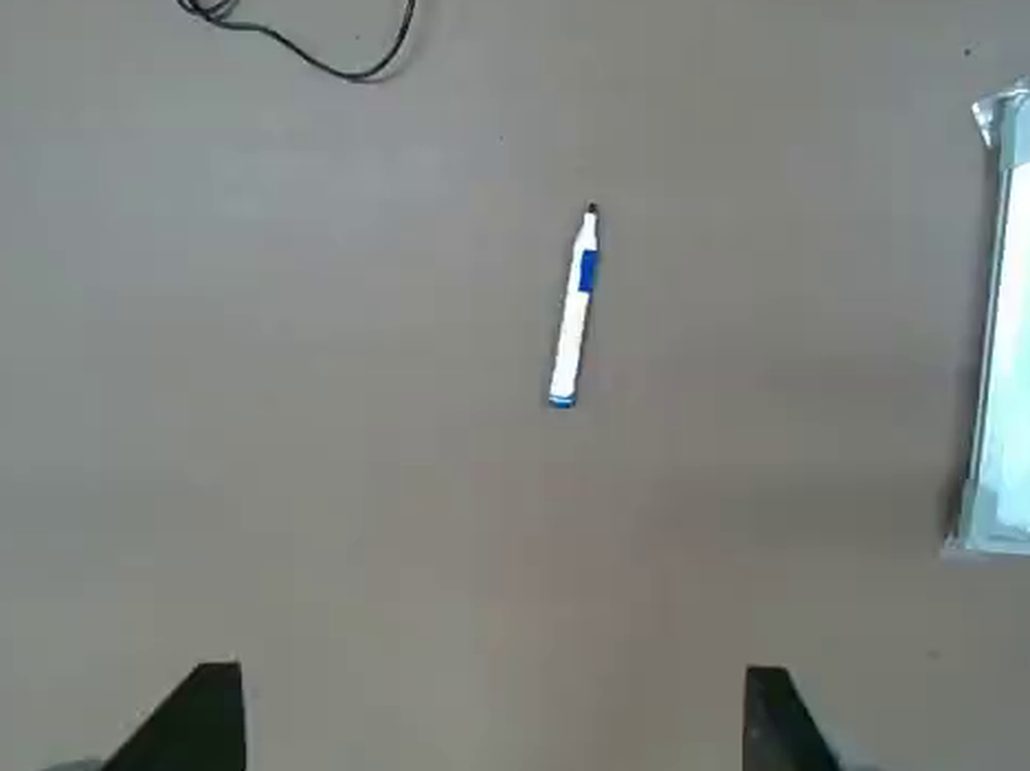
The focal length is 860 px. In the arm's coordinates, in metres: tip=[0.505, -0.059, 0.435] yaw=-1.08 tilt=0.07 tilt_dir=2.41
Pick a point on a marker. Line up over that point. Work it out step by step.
Marker: pixel (574, 310)
Where the gripper would land: (582, 383)
Gap right in the image ≈ -0.004 m
Gap up in the image ≈ 0.049 m
Image right, in the arm's axes = (cos(yaw), sin(yaw)) = (cos(-1.08), sin(-1.08)) = (0.471, -0.882)
Image up, in the arm's axes = (-sin(yaw), cos(yaw)) = (0.882, 0.471)
Move = gap right · image right + gap up · image up = -0.004 · (0.471, -0.882) + 0.049 · (0.882, 0.471) = (0.041, 0.027) m
Target = tip + move = (0.505, -0.059) + (0.041, 0.027) = (0.546, -0.032) m
Length of the move = √(0.041² + 0.027²) = 0.049 m
Lined up already (within 0.02 m)? 0.049 ≥ 0.02, so no
